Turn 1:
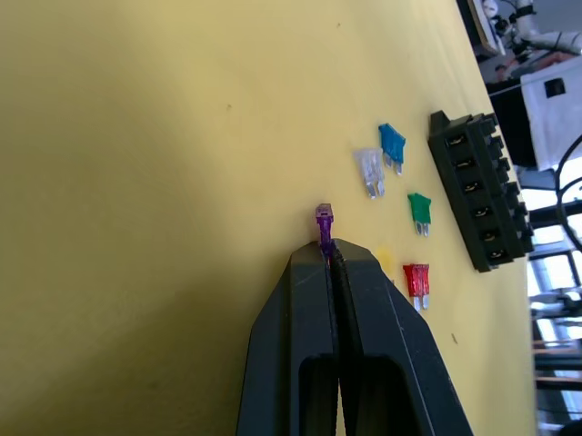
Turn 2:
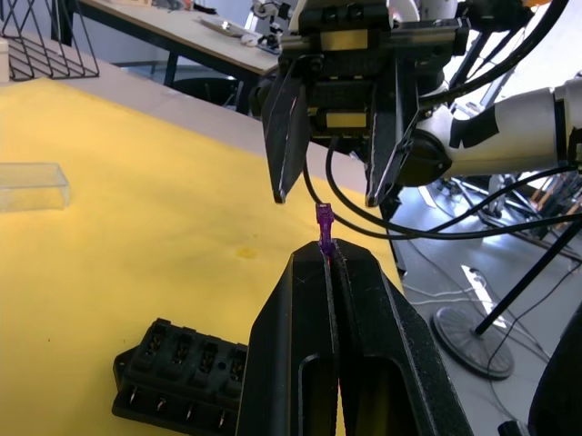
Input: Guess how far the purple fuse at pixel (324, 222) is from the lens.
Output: About 99 millimeters.
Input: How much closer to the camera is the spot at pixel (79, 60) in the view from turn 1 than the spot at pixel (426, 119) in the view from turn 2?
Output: 236 millimeters.
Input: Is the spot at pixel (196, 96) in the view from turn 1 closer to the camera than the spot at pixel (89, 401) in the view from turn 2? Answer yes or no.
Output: Yes.
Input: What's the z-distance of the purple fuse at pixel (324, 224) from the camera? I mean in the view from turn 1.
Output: About 98 millimeters.
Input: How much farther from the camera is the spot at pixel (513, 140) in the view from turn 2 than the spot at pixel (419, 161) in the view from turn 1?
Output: 97 millimeters.
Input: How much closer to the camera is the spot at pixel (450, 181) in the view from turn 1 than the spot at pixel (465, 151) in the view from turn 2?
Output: 93 millimeters.
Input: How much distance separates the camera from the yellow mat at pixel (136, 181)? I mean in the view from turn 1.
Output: About 69 millimeters.
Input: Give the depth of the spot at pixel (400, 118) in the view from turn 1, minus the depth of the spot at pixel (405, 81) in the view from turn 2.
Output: 44 millimeters.
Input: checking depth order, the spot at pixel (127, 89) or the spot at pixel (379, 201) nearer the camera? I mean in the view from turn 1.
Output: The spot at pixel (127, 89).
